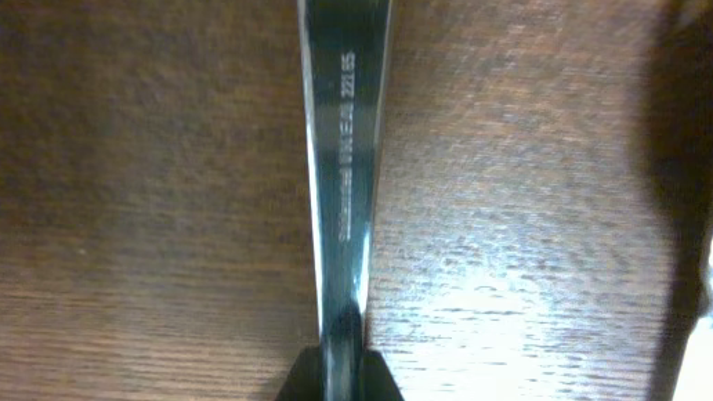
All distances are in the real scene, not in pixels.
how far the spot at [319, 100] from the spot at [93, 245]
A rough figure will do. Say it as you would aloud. Fifty-five millimetres.
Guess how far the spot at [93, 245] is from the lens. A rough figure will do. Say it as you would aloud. Eighty-eight millimetres.
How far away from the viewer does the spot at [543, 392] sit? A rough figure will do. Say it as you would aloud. One hundred six millimetres.
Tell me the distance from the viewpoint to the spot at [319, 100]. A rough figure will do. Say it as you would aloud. Seventy-nine millimetres.
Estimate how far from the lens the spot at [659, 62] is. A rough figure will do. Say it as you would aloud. Eighty-one millimetres.
